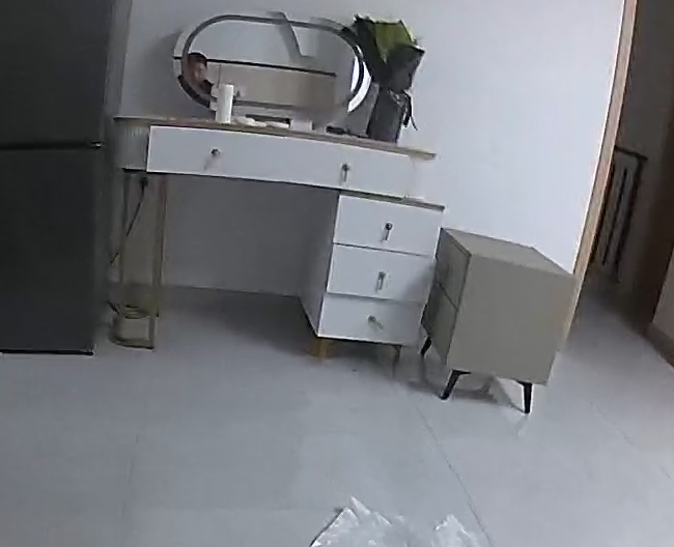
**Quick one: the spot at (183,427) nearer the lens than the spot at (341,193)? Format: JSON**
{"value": true}

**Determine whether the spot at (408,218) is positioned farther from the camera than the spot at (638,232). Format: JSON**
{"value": false}

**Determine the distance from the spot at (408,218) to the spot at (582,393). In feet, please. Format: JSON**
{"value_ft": 3.2}

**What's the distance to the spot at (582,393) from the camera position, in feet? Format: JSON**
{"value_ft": 7.5}

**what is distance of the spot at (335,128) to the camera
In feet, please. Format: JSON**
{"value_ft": 7.0}

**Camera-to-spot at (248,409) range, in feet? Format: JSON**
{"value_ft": 5.5}

